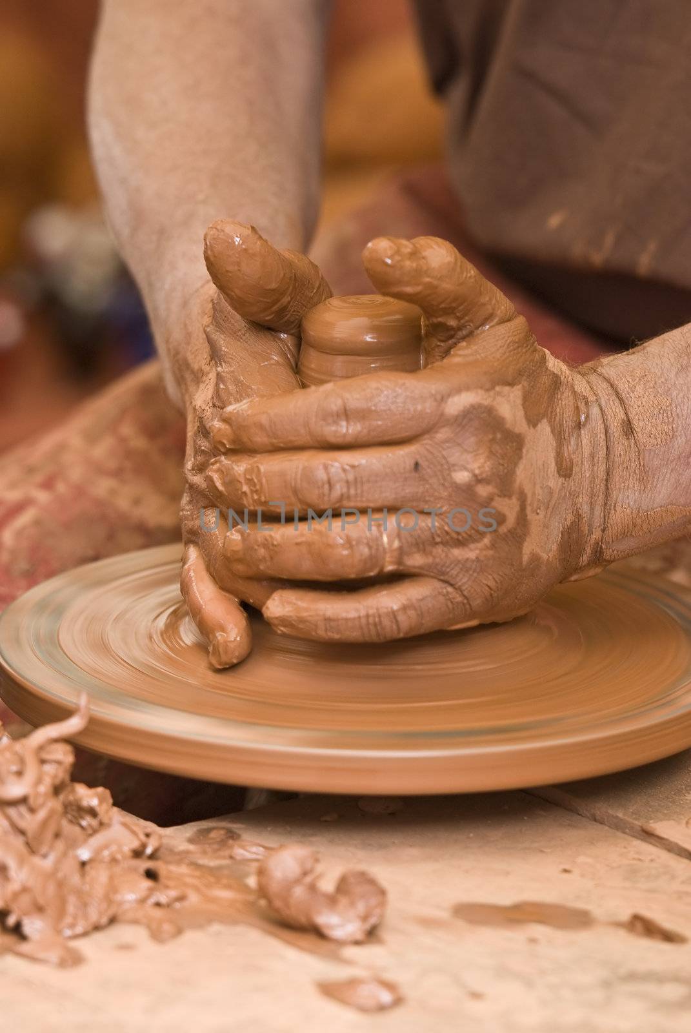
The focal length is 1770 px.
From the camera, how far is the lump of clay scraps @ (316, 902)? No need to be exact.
about 55 cm
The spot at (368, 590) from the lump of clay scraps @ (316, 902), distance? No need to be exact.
about 12 cm
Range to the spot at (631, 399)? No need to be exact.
about 69 cm
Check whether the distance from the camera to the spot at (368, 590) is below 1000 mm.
yes
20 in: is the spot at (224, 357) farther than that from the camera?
yes
